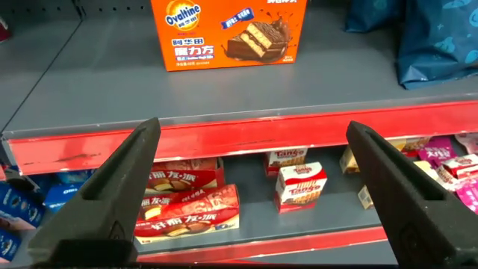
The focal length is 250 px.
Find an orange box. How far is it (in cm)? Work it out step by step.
Pixel: (227, 33)
Opposite edges: (158, 35), (299, 35)
Size in the image = 299 − 158 = 141 px
Actual size ≈ 17.4 cm
Distance = focal length × actual size / size in the image = 250 × 17.4 / 141 = 30.9 cm
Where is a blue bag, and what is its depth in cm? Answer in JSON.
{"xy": [433, 37], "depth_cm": 27.9}
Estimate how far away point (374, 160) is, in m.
0.099
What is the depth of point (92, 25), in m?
0.425
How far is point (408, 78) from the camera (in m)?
0.298
